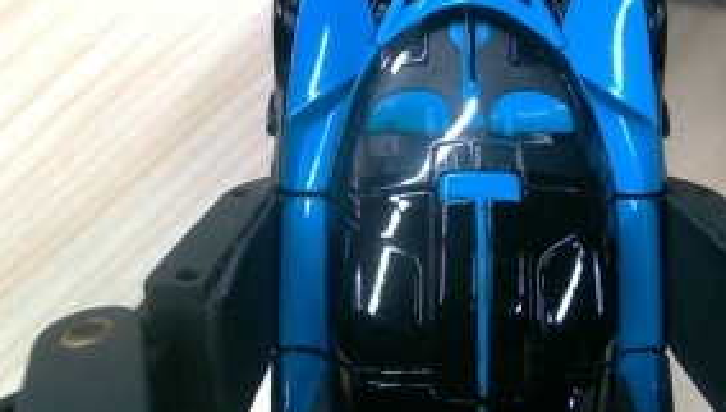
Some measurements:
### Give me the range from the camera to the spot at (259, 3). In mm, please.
188 millimetres.

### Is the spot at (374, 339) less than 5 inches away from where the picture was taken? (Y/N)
Y.

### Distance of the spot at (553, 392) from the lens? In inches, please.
2.8 inches.

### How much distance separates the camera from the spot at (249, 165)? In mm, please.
172 millimetres.

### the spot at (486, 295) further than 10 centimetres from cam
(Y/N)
N.

